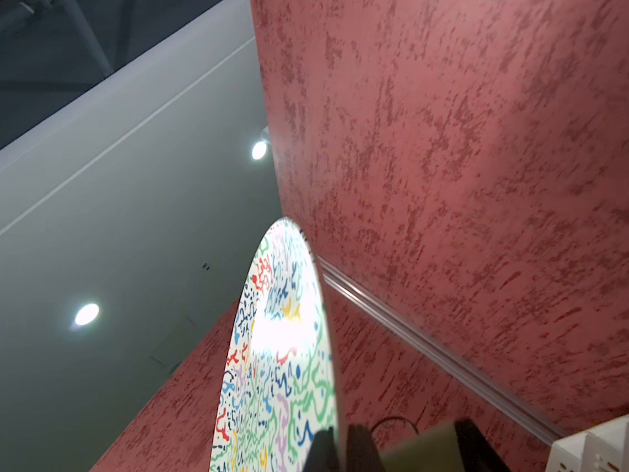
- What is the distance between point (x=135, y=70) and point (x=306, y=68), measured point to point?
(A) 2.90 meters
(B) 1.55 meters
- (B)
- Tell me the distance from the viewpoint to point (x=233, y=420).
(A) 0.25 meters
(B) 0.12 meters
(C) 0.05 meters
- (A)
- Work out how far point (x=27, y=259) is from the camera's viewpoint.
(A) 3.18 meters
(B) 1.72 meters
- (B)
- i need the depth for point (x=306, y=68)
(A) 0.51 meters
(B) 0.29 meters
- (A)
- Distance between point (x=27, y=259) and point (x=582, y=165) please
(A) 3.40 meters
(B) 2.06 meters
- (B)
- Work out how far point (x=135, y=70) is from the camera's viewpoint.
(A) 1.23 meters
(B) 2.47 meters
(C) 0.87 meters
(D) 1.74 meters
- (D)
- Depth reading at point (x=582, y=165)?
(A) 0.35 meters
(B) 0.21 meters
- (A)
- please estimate depth for point (x=65, y=259)
(A) 1.88 meters
(B) 1.22 meters
- (A)
